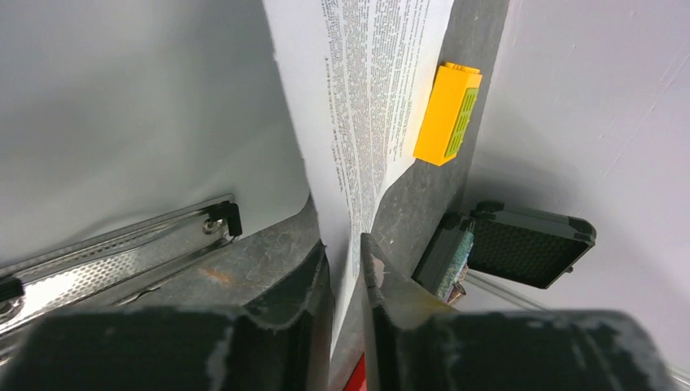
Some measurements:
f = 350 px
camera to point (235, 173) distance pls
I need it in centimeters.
16.1 cm.
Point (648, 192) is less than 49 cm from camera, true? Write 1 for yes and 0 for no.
0
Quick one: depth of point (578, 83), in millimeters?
551 mm.
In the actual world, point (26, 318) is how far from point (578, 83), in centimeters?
67.5 cm.
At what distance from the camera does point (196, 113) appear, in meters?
0.131 m.
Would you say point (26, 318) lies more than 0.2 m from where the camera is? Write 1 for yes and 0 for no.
0
